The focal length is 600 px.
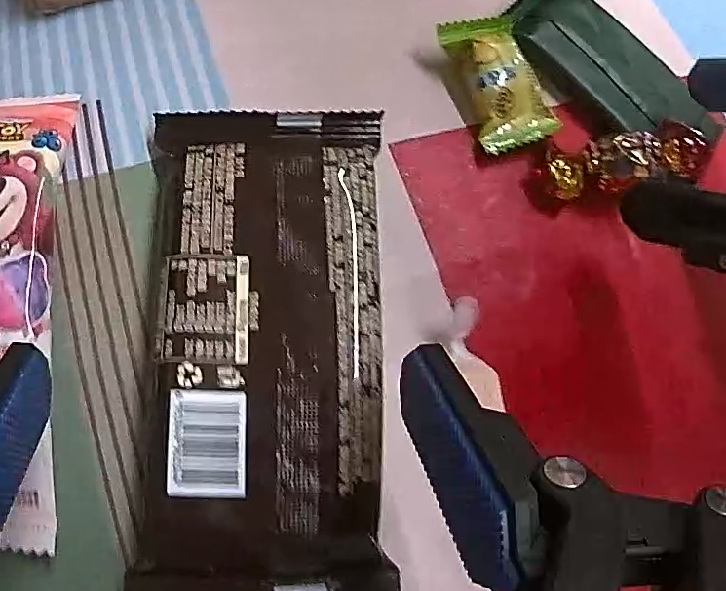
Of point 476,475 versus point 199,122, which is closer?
point 476,475

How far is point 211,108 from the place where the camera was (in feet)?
0.54

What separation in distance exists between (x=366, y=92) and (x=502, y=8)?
0.07 m

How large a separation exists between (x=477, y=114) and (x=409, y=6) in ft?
0.15

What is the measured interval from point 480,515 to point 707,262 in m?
0.10

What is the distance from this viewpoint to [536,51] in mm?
187

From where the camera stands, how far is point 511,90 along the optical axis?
0.567 ft

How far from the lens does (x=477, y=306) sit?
164 mm

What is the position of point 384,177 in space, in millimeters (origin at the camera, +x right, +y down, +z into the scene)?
(6, -33, 169)

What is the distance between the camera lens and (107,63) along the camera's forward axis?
0.16 m

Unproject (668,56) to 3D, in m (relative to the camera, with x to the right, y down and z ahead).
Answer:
(0.132, -0.090, 0.212)

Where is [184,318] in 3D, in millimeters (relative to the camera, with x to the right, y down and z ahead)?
(-40, 6, 133)

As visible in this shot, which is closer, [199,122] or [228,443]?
[228,443]

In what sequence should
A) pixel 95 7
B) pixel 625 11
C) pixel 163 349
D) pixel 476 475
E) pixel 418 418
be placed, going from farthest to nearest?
pixel 625 11
pixel 95 7
pixel 163 349
pixel 418 418
pixel 476 475

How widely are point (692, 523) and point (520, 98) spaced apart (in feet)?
0.45

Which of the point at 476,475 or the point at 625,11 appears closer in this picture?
the point at 476,475

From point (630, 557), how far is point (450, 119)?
0.14m

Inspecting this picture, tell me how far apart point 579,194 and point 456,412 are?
111mm

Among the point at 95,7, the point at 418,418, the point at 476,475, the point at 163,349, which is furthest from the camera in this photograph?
the point at 95,7

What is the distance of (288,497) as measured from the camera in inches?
4.98

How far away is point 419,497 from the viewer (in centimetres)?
14.7

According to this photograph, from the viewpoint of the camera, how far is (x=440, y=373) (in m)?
0.11

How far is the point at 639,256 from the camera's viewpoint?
7.11 inches
